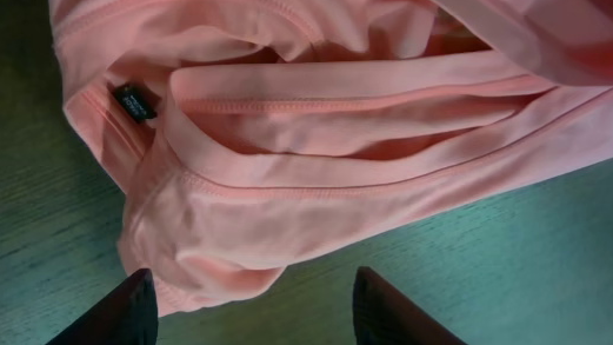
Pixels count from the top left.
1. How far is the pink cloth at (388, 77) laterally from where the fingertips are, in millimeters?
58 mm to the right.
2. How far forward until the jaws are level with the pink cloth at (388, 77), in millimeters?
95 mm.
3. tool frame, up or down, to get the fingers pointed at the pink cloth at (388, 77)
Up.
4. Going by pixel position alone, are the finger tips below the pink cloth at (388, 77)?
Yes.
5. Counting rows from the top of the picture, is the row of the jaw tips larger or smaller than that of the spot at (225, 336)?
Smaller.
